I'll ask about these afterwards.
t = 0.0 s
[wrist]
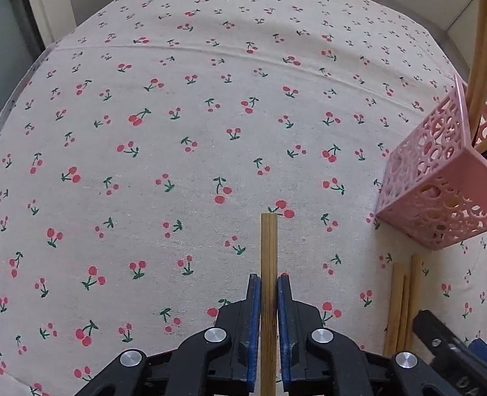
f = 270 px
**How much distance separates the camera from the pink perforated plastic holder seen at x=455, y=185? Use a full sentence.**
The pink perforated plastic holder seen at x=455, y=185 sits 11.9 centimetres from the camera.

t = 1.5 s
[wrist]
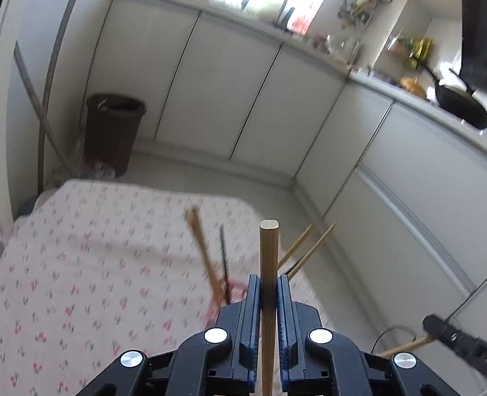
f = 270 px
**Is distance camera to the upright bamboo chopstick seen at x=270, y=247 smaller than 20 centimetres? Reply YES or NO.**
YES

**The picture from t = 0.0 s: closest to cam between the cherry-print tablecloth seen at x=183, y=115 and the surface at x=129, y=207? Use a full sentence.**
In the depth comparison of the cherry-print tablecloth seen at x=183, y=115 and the surface at x=129, y=207, the closer one is the surface at x=129, y=207.

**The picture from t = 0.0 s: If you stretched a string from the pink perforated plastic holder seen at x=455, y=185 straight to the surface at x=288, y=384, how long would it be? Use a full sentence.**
A string stretched from the pink perforated plastic holder seen at x=455, y=185 to the surface at x=288, y=384 would measure 13.7 centimetres.

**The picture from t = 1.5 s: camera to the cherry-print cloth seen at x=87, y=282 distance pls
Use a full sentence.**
The cherry-print cloth seen at x=87, y=282 is at a depth of 35.9 centimetres.

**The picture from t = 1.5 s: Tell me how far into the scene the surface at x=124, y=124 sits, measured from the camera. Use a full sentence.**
Looking through the camera, the surface at x=124, y=124 is about 90.7 centimetres away.

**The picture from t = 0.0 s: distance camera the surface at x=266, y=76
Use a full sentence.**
The depth of the surface at x=266, y=76 is 22.3 centimetres.

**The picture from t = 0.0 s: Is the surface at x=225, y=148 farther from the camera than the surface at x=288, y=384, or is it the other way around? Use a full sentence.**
Of the surface at x=225, y=148 and the surface at x=288, y=384, the more distant from the viewpoint is the surface at x=225, y=148.

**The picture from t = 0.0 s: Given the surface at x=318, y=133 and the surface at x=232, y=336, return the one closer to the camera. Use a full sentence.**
Of the surface at x=318, y=133 and the surface at x=232, y=336, the one in front from the camera's view is the surface at x=232, y=336.

